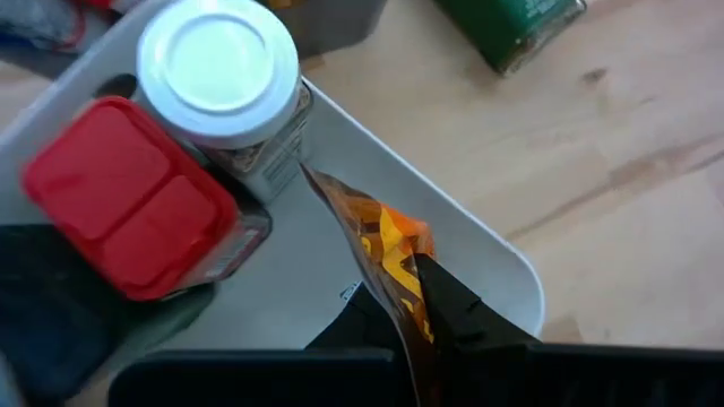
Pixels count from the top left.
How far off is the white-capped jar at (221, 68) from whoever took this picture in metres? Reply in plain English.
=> As far as I can tell, the white-capped jar at (221, 68) is 0.103 meters from the camera.
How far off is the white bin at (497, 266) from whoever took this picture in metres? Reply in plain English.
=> As far as I can tell, the white bin at (497, 266) is 0.149 meters from the camera.
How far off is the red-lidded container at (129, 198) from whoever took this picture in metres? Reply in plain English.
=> As far as I can tell, the red-lidded container at (129, 198) is 0.121 meters from the camera.
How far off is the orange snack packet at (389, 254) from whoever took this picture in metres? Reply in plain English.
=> As far as I can tell, the orange snack packet at (389, 254) is 0.086 meters from the camera.
